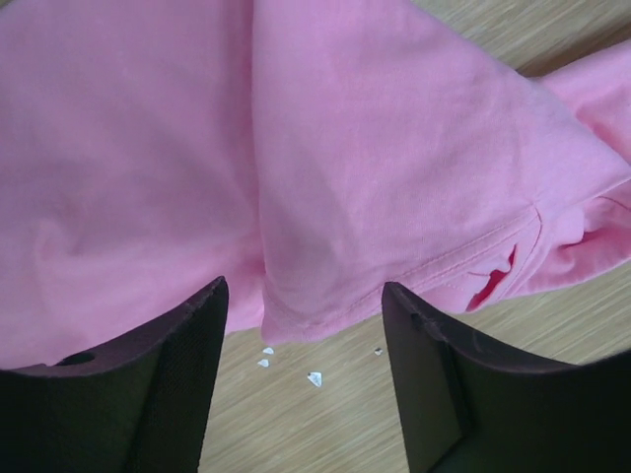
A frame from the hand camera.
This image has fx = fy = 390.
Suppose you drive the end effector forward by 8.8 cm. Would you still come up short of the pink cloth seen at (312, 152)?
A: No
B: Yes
A
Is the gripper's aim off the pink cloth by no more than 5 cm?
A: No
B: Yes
B
